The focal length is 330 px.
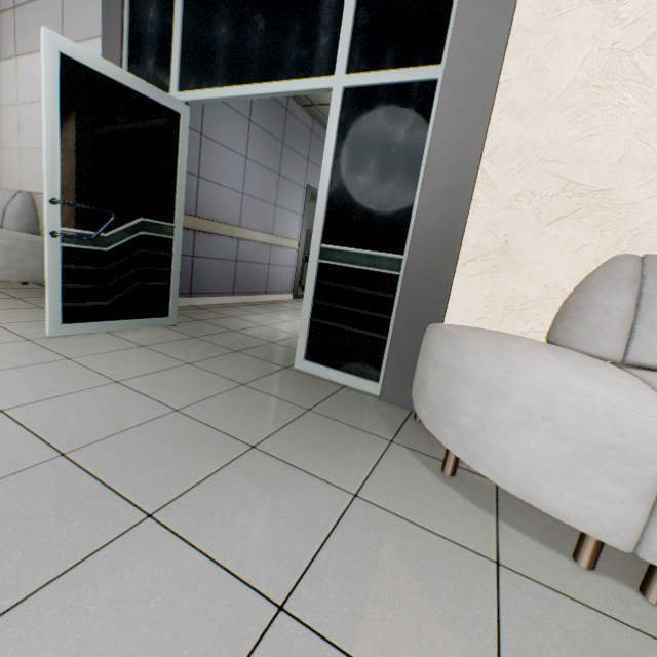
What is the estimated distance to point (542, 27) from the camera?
1639mm

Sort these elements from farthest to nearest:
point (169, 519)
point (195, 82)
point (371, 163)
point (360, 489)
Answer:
point (195, 82), point (371, 163), point (360, 489), point (169, 519)

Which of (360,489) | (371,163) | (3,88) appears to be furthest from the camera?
(3,88)

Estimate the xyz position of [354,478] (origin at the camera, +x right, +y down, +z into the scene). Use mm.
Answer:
(109, 625, 1364)

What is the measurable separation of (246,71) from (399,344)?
237 cm

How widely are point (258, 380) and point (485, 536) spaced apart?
5.04ft

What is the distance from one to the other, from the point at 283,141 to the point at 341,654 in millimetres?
6000

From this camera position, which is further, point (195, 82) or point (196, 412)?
point (195, 82)

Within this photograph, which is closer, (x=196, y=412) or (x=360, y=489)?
(x=360, y=489)

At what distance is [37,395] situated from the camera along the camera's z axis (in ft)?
5.29

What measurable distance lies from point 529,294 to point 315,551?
5.36ft

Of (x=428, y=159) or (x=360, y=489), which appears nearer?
(x=360, y=489)

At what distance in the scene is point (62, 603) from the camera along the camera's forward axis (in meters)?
0.76

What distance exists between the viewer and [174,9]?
2.76 meters

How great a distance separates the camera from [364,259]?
2254 mm

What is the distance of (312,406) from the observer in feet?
6.48

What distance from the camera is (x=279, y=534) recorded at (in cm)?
104

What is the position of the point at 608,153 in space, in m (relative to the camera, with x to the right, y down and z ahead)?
(1.35, -0.84, 1.58)

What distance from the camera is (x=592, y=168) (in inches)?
63.5

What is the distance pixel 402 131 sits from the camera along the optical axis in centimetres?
206

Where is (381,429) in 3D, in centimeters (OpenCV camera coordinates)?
(29, 56, 182)

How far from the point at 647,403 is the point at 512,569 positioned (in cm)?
65

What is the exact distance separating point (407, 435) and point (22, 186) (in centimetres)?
541
